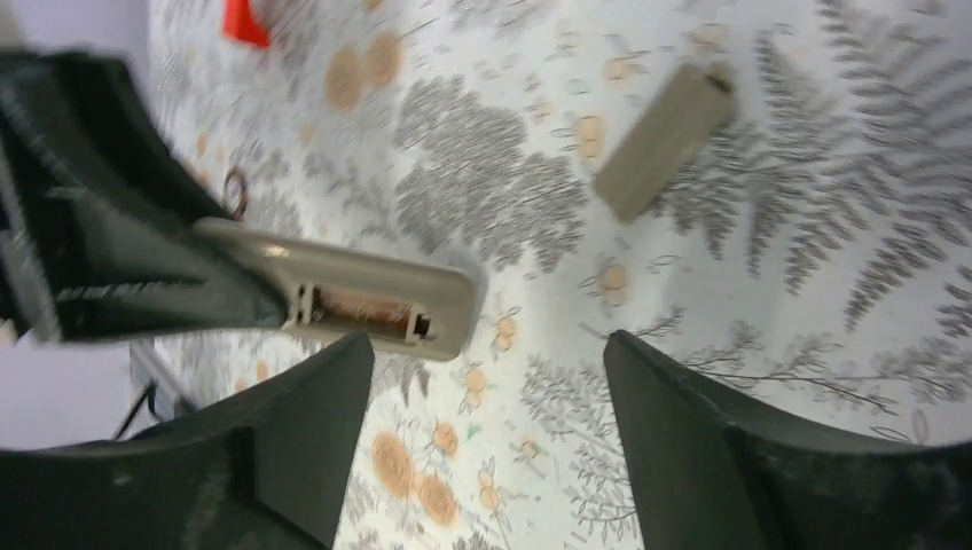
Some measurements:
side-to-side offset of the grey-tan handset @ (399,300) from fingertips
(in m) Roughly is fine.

Left by 0.04 metres

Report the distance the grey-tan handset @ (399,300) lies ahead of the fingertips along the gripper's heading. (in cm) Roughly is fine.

~6 centimetres

